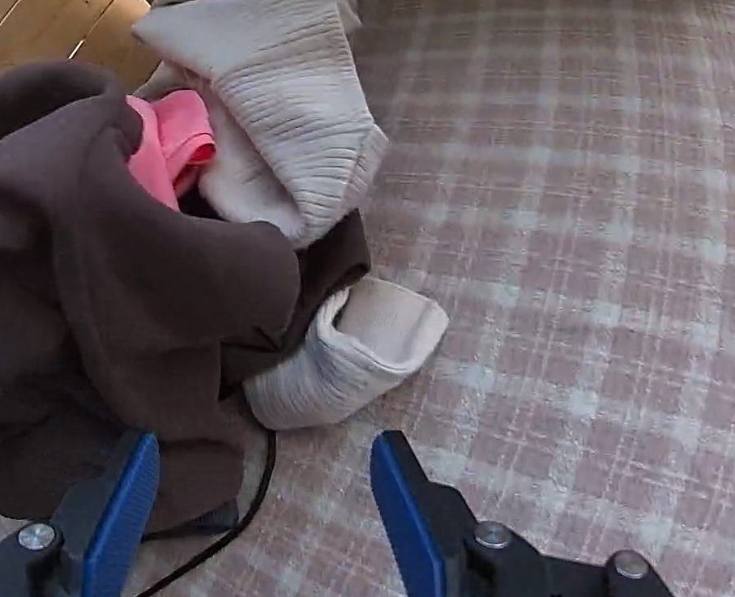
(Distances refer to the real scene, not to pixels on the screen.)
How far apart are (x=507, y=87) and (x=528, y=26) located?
0.173 ft

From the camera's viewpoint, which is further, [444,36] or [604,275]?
[444,36]

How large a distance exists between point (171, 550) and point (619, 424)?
0.216 metres

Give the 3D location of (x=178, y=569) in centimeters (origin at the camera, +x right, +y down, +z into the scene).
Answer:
(-8.9, 13.7, 21.1)

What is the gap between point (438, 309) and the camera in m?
0.211

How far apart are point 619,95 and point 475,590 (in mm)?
230

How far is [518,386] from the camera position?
0.604 feet

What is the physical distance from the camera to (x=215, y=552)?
0.680ft

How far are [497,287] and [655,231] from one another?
0.074 m

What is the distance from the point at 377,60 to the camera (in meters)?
0.293

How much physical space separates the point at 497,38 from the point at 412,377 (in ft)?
0.655

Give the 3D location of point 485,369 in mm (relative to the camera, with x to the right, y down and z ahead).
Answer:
(47, 28, 193)

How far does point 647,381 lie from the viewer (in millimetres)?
162

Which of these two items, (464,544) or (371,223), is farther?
(371,223)

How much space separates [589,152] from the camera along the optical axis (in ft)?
0.679

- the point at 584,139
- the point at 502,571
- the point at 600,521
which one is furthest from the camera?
the point at 584,139

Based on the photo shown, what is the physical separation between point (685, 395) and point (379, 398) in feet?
0.411

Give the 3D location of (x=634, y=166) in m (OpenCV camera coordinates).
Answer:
(0.122, -0.058, 0.195)

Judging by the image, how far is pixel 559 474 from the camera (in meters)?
0.164

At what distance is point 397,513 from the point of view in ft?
0.294

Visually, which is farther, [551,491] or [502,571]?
[551,491]

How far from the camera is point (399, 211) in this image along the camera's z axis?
0.240m

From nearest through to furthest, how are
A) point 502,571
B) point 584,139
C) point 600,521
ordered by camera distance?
point 502,571, point 600,521, point 584,139
